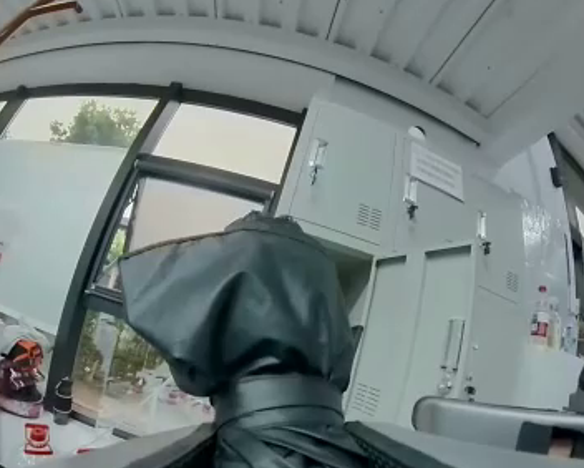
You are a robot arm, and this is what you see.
sensor-to-umbrella located at (249,314) distance = 0.092 m.
the spot at pixel (55,219) to the umbrella located at (249,314) straight line = 1.834 m.
camera depth of the spot at pixel (193,97) = 1.710 m.
which farther the spot at pixel (249,455) or the spot at pixel (163,224) = The spot at pixel (163,224).
